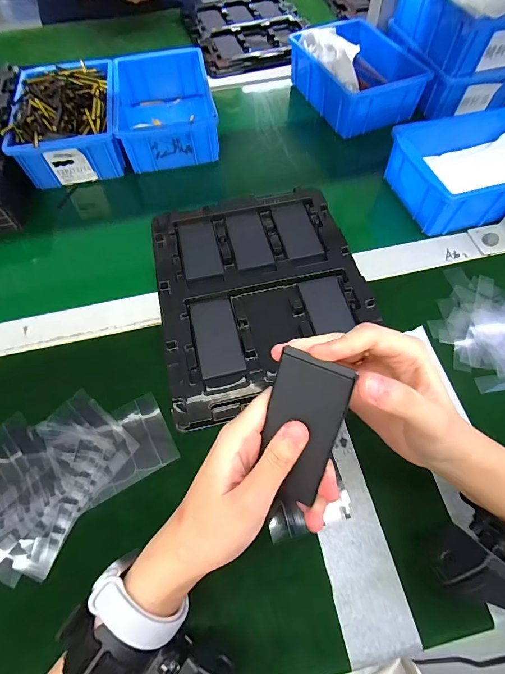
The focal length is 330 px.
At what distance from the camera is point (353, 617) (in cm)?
24.1

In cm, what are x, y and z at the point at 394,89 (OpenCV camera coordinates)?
(20.0, -34.8, 46.9)

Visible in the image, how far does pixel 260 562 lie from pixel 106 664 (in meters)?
0.12

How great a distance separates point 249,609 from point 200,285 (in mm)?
291

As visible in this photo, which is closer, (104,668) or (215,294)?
(104,668)

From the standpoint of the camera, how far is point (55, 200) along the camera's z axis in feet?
1.59

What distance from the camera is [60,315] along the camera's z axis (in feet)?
1.23

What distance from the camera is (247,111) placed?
0.98 metres

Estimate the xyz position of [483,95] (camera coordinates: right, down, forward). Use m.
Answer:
(0.349, -0.363, 0.503)

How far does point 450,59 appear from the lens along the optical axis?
45.4 centimetres

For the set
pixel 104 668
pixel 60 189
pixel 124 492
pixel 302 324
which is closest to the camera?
pixel 104 668

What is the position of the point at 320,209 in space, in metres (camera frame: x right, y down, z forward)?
(0.085, -0.160, 0.420)

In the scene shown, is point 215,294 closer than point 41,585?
No

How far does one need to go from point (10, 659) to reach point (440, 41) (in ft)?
2.63

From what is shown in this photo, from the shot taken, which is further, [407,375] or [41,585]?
[41,585]

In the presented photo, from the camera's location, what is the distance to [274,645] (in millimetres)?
236

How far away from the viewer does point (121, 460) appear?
29.7 cm

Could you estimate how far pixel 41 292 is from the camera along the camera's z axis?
55.3 centimetres

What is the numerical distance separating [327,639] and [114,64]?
0.74 m

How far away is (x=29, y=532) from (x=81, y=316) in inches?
8.15

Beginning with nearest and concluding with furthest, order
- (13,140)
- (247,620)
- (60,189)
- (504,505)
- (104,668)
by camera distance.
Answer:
(104,668), (504,505), (247,620), (13,140), (60,189)

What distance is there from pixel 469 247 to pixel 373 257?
107 millimetres

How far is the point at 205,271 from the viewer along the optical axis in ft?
1.25
